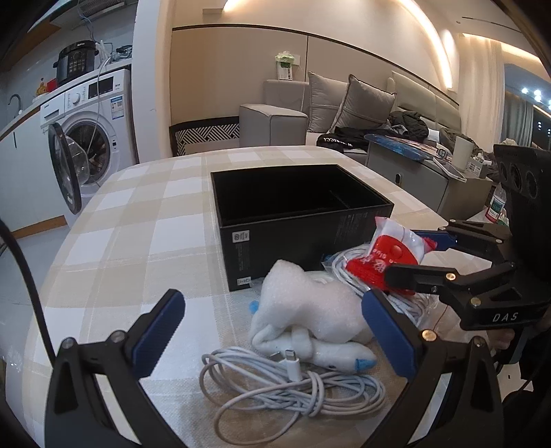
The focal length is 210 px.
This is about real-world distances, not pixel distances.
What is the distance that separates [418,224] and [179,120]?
1.599m

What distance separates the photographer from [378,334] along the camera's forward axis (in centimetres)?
8.4

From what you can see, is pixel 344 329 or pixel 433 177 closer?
pixel 344 329

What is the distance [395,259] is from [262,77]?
1.634 meters

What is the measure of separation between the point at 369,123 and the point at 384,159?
0.682m

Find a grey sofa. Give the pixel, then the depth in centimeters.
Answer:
(280,127), 83.6 centimeters

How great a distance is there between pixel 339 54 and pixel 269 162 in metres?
1.635

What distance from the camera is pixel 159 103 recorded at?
0.874 meters

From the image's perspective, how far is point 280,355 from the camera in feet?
0.404

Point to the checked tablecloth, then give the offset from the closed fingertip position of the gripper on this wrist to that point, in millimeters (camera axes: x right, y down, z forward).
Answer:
(131, 234), offset (-201, -26, 119)

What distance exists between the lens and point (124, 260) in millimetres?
210

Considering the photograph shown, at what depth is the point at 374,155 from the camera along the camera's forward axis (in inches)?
31.29

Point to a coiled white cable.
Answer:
[289, 383]

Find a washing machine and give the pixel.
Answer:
(90, 124)

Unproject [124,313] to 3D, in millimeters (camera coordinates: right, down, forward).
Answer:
(-144, 81, 154)

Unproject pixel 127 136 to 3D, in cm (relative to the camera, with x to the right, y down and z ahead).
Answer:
(-72.7, -45.8, 79.0)

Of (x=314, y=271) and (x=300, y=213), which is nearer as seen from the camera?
(x=314, y=271)

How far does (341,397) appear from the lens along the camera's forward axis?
112mm

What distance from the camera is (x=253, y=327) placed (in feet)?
0.441

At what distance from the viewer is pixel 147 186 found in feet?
1.239

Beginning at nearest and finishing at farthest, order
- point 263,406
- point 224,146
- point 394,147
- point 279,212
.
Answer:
point 263,406 < point 279,212 < point 394,147 < point 224,146
